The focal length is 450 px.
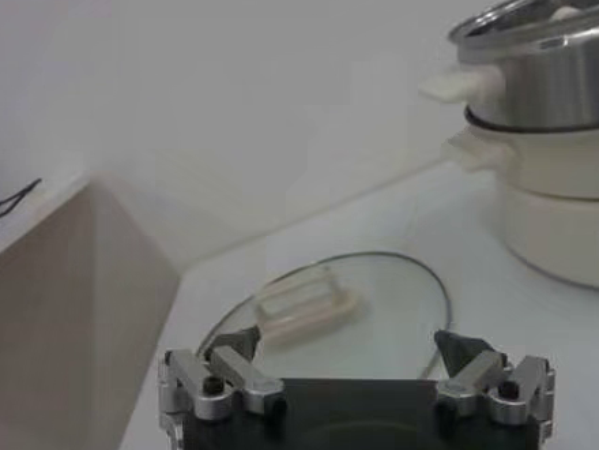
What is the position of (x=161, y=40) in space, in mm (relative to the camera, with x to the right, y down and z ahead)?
(-189, -253, 628)

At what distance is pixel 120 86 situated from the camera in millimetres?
650

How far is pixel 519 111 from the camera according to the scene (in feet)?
1.04

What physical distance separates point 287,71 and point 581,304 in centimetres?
48.3

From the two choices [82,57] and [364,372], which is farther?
[82,57]

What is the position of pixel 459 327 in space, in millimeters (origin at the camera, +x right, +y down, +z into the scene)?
(141, 90, 383)

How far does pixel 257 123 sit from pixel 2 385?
0.66m

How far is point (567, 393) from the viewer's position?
0.946 ft

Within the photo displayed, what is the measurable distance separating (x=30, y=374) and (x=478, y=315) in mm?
793

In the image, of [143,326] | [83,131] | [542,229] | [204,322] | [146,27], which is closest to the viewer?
[542,229]

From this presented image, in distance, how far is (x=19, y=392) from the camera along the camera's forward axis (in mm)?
835

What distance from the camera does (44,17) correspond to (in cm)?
61.3

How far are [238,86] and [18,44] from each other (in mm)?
295

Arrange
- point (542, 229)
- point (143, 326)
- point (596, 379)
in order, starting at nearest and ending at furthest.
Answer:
1. point (596, 379)
2. point (542, 229)
3. point (143, 326)

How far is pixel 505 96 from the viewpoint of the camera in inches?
12.62

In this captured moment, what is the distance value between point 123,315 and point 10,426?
1.064 feet

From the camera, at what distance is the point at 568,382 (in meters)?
0.29

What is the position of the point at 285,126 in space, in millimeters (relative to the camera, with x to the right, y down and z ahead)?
(-20, -149, 680)

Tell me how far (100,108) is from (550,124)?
0.59 metres

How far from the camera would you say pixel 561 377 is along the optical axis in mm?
301

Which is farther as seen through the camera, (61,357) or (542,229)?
(61,357)

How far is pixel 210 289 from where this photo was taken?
0.65m

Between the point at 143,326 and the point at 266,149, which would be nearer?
the point at 266,149
